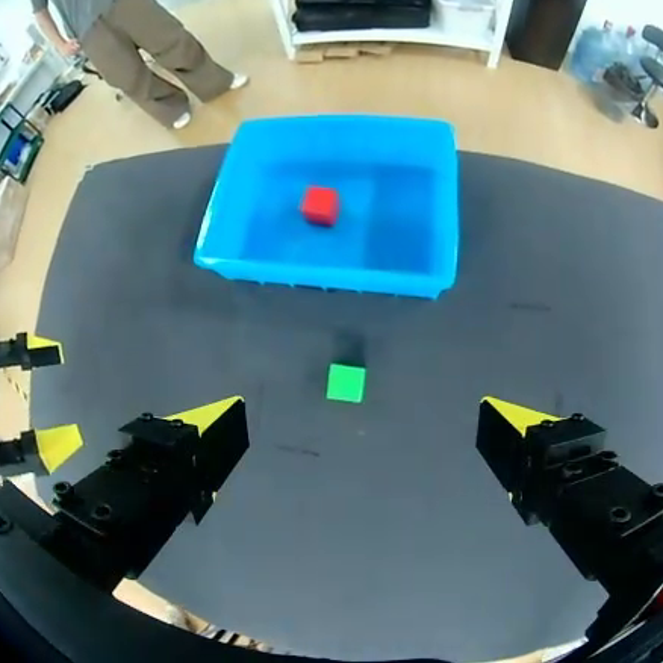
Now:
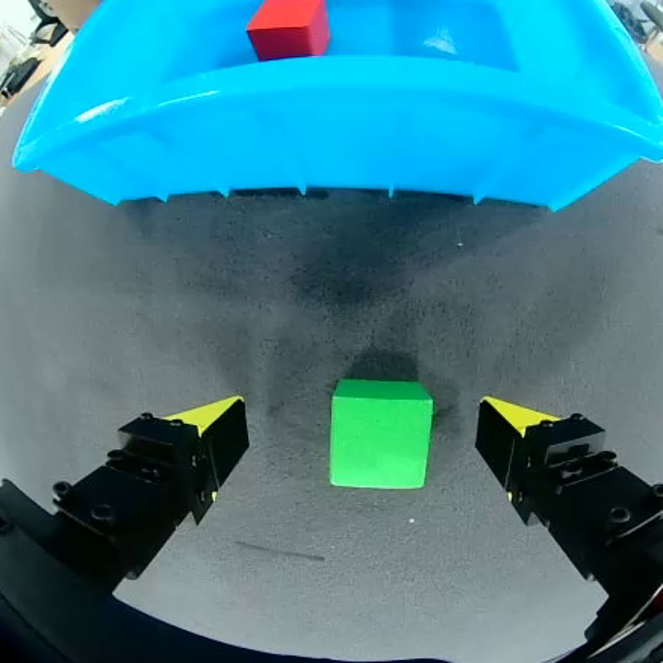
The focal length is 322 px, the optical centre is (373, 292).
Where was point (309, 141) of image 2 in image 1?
[330, 280]
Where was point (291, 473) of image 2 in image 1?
[313, 405]
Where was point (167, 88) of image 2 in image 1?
[286, 266]
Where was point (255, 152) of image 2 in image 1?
[311, 280]
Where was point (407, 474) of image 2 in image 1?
[356, 396]
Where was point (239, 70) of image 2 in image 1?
[310, 268]
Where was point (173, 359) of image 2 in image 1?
[266, 355]
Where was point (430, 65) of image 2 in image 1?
[360, 272]
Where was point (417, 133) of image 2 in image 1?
[364, 282]
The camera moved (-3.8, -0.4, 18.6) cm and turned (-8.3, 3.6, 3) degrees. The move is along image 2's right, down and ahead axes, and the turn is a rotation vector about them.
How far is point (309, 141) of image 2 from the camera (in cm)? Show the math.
Match in image 1: (330, 280)
Lens distortion: too large to triangulate
Estimated depth ≈ 8.4 cm
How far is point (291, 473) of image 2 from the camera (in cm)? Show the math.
Match in image 1: (313, 405)
Lens distortion: too large to triangulate
Estimated depth ≈ 11.1 cm
